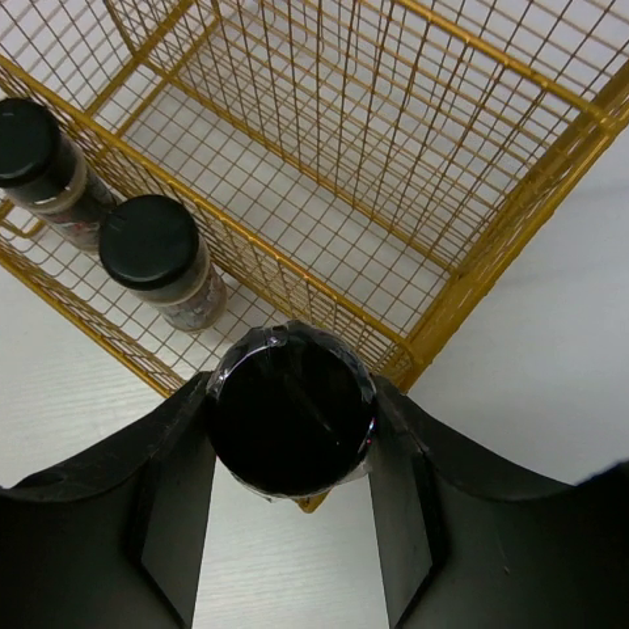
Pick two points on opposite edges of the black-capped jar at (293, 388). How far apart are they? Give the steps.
Real size: about 4.1 cm
Opposite edges: (279, 497), (302, 326)
Size in pixels = sqrt((302 - 279)^2 + (497 - 326)^2) = 173 px
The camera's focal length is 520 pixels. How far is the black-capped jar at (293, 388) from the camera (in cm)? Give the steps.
Distance from the camera = focal length * real size / size in pixels = 520 * 4.1 / 173 = 12.3 cm
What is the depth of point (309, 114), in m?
0.362
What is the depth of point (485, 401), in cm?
32.2
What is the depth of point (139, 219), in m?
0.206
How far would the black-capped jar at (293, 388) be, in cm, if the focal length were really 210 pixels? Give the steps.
Distance from the camera = focal length * real size / size in pixels = 210 * 4.1 / 173 = 5.0 cm
